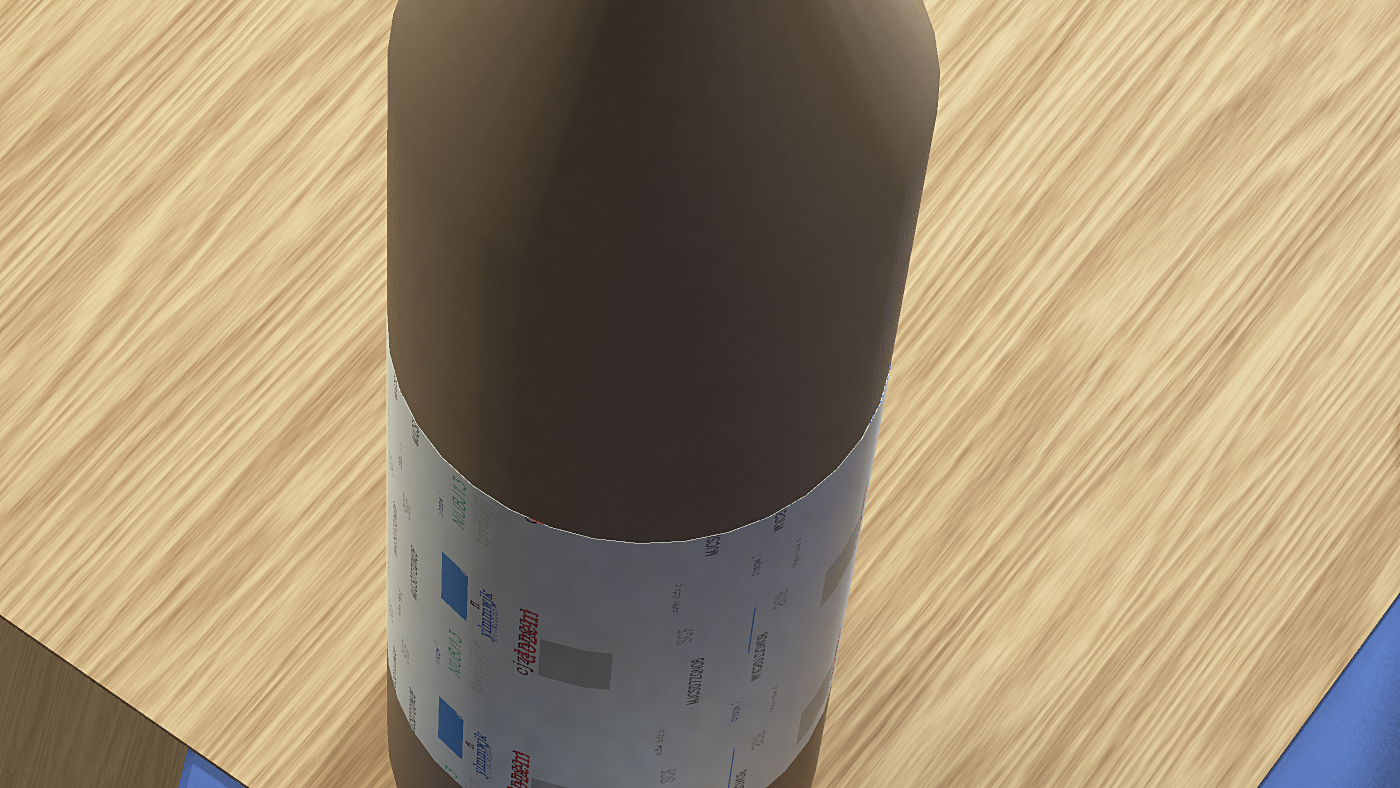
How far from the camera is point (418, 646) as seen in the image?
82.4 cm

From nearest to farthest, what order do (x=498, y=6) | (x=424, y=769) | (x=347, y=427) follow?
(x=498, y=6)
(x=424, y=769)
(x=347, y=427)

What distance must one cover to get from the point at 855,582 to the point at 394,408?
0.584 ft

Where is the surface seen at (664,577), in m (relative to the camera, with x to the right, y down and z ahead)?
(-0.006, 0.031, 0.760)

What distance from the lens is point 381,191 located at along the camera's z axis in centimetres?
96.9

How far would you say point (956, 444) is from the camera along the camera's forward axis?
3.098ft

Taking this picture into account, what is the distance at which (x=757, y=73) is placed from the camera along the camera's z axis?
66.7cm

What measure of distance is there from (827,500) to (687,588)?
29 mm

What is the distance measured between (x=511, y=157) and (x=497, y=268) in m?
0.021

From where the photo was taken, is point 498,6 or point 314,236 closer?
point 498,6

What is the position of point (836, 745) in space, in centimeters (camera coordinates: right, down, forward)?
(2.8, 7.2, 90.5)

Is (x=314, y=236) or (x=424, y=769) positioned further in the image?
(x=314, y=236)

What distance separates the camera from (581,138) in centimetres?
67.2

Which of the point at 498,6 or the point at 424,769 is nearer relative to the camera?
the point at 498,6

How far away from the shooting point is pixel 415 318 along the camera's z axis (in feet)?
2.400

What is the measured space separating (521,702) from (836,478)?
0.272 feet

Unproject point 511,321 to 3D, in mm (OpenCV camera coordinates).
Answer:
(-30, -11, 702)

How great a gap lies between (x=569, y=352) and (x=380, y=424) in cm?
24.2

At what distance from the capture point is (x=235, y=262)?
95.7 centimetres

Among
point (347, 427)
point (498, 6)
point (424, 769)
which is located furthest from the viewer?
point (347, 427)

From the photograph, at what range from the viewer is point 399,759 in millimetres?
881

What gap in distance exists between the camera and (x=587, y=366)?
703 mm

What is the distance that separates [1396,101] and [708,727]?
272mm
